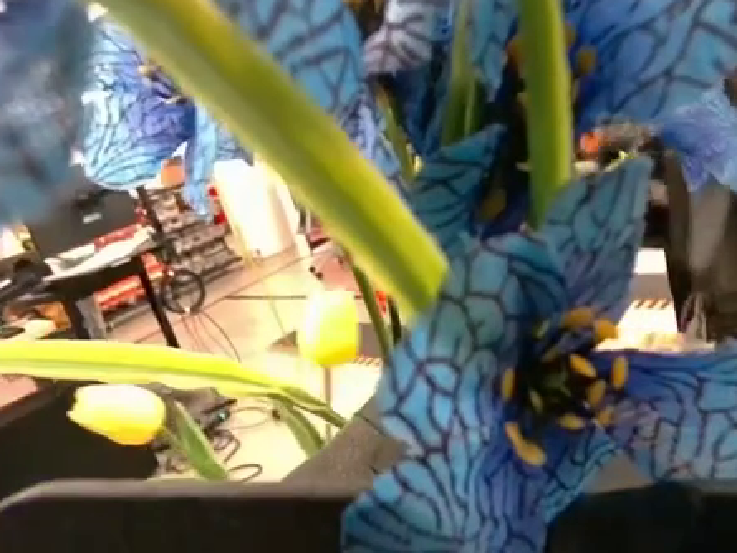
Q: Of pixel (24, 265) and pixel (269, 525), which is a longer way from the camera?
A: Pixel (24, 265)
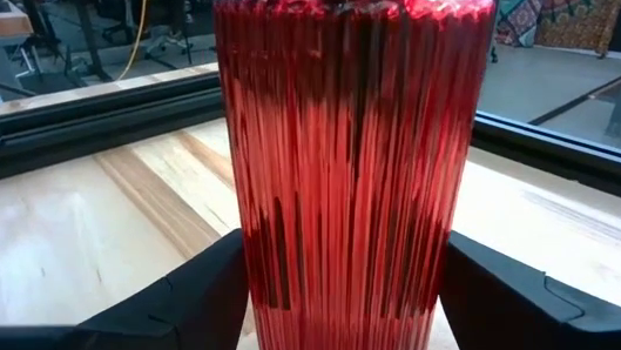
Q: Of the red ribbed vase near (353, 187) and pixel (58, 264), which is a longer way from the camera?
A: Pixel (58, 264)
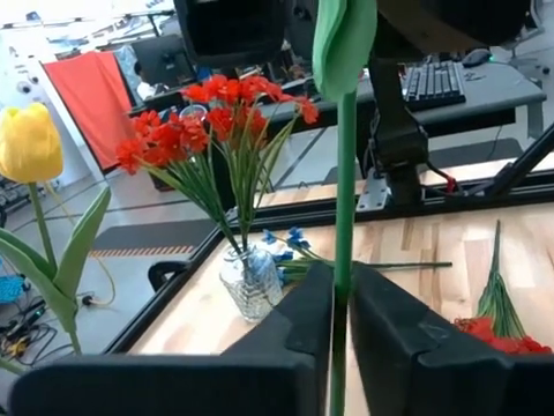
Q: Of pixel (480, 294) and pixel (494, 74), which is a longer way from the camera?
A: Pixel (494, 74)
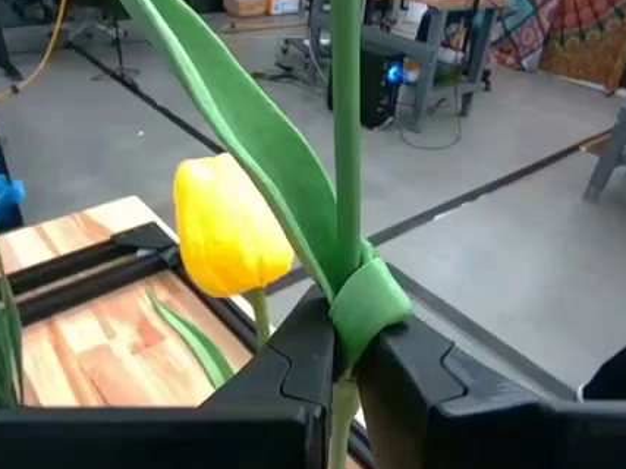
Q: Of pixel (359, 264) and the yellow tulip near (225, 224), which is a longer way from the camera?
A: The yellow tulip near (225, 224)
